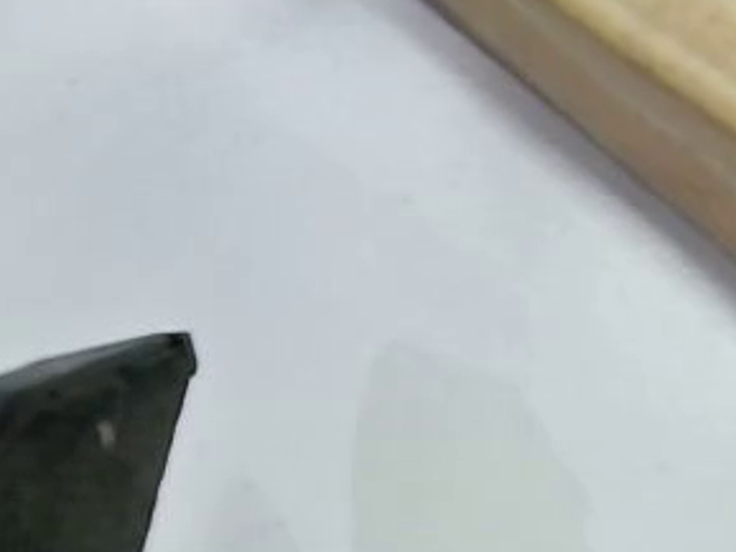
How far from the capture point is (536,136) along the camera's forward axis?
0.134 meters

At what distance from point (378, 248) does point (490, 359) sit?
0.104 ft

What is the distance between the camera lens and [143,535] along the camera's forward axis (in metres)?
0.086

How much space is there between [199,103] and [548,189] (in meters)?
0.090

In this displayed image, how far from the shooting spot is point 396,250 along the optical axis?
5.32 inches

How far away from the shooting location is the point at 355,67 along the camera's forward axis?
0.163 meters

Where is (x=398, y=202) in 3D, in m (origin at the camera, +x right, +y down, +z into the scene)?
(0.006, -0.013, 0.140)

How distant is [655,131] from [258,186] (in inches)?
3.21

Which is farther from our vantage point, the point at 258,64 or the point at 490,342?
the point at 258,64

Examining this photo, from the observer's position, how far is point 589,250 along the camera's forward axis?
0.390ft

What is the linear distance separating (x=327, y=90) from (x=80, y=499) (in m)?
0.110

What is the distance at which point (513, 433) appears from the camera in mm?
111

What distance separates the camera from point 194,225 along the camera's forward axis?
0.161 m

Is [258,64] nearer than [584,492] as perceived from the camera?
No

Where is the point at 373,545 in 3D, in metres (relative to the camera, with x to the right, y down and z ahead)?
(0.001, 0.040, 0.112)

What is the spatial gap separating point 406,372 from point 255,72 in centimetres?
8.8

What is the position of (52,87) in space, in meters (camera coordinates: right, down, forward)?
(-0.083, -0.049, 0.212)

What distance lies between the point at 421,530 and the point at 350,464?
1.6 cm

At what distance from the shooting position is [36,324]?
0.551ft

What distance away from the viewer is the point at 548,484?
105mm

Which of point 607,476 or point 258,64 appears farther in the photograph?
point 258,64
